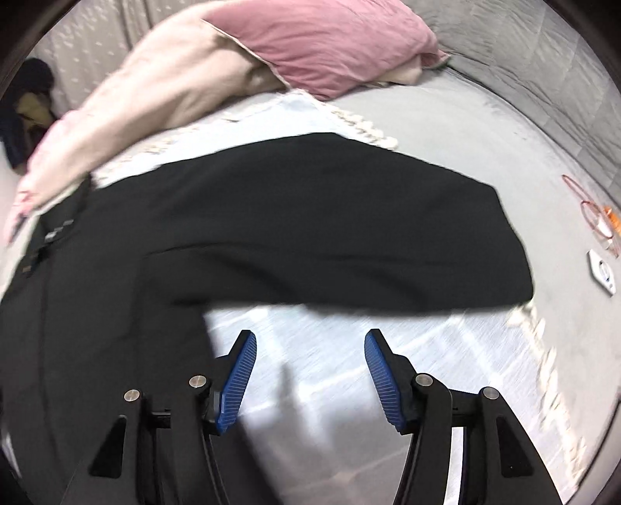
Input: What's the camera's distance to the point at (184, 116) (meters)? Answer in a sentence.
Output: In camera coordinates, the point at (184, 116) has a depth of 0.372 m.
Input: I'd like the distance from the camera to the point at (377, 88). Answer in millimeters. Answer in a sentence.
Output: The point at (377, 88) is at a depth of 407 mm.
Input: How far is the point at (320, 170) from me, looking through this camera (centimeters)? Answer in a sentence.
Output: The camera is separated from the point at (320, 170) by 20.7 cm.
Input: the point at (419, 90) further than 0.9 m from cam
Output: no
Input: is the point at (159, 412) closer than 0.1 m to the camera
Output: yes
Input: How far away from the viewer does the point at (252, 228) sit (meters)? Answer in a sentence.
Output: Relative to the camera, the point at (252, 228) sits at a depth of 0.181 m.
